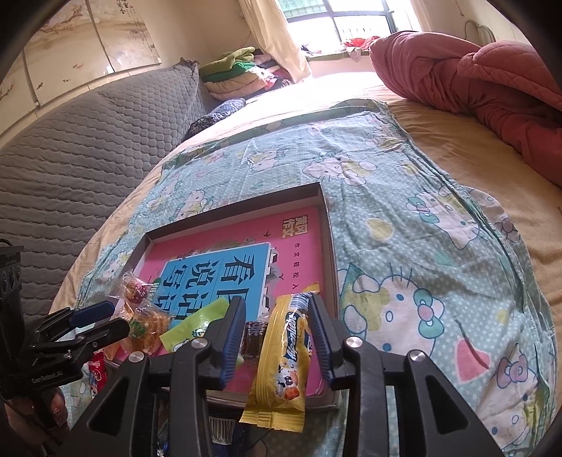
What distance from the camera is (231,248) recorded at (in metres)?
0.26

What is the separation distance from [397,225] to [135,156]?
3.323 feet

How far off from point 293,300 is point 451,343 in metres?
0.12

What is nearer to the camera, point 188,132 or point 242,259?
point 242,259

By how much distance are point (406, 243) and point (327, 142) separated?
287 mm

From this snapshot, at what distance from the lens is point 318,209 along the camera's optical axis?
0.822ft

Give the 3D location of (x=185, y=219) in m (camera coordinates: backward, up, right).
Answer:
(-0.301, 0.041, -0.139)

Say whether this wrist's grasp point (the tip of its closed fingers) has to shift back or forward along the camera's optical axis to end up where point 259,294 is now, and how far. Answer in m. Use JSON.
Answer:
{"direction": "forward", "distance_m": 0.068}

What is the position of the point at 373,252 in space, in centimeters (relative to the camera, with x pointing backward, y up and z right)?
(-18.9, -0.5, 8.9)

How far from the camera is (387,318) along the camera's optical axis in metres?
0.14

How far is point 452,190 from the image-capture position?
19.7 cm

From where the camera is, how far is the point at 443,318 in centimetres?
12.5

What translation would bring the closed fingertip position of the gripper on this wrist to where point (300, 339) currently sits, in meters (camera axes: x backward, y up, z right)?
(0.012, -0.017, 0.012)

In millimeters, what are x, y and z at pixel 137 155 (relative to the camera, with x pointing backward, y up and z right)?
(-758, 412, -633)

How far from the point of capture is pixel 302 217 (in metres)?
0.25

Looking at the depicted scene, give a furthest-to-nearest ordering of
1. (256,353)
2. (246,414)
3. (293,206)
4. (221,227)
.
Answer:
(221,227), (293,206), (256,353), (246,414)

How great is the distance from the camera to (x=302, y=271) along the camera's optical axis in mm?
199

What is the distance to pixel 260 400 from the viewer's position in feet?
0.30

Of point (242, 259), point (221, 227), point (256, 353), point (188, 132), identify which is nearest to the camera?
point (256, 353)

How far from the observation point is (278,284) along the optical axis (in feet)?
0.65

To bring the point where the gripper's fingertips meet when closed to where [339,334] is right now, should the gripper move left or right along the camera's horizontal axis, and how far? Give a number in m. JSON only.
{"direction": "right", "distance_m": 0.023}

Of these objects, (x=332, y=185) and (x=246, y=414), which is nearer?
(x=246, y=414)

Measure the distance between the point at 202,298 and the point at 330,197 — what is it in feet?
0.64

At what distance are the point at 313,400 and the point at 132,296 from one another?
23.8 cm

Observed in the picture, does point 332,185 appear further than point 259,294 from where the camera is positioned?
Yes

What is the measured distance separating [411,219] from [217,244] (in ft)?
0.77

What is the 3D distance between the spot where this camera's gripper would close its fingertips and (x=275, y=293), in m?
0.06
